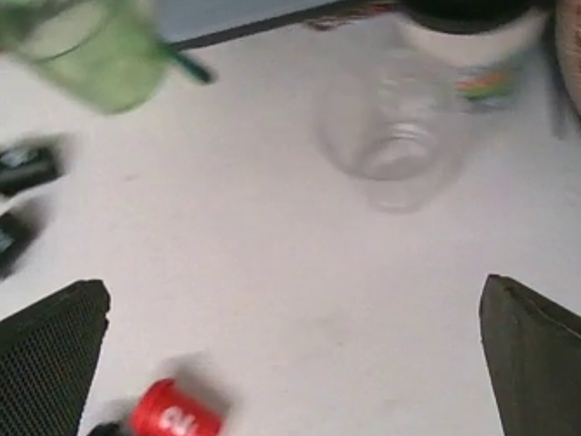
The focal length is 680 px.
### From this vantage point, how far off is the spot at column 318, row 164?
That's 421 mm.

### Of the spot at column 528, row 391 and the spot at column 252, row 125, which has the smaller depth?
The spot at column 528, row 391 is closer to the camera.

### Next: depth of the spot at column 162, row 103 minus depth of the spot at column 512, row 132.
Looks like 63 mm.

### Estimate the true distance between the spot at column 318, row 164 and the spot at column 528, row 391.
About 310 mm apart.

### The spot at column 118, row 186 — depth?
The depth is 449 mm.

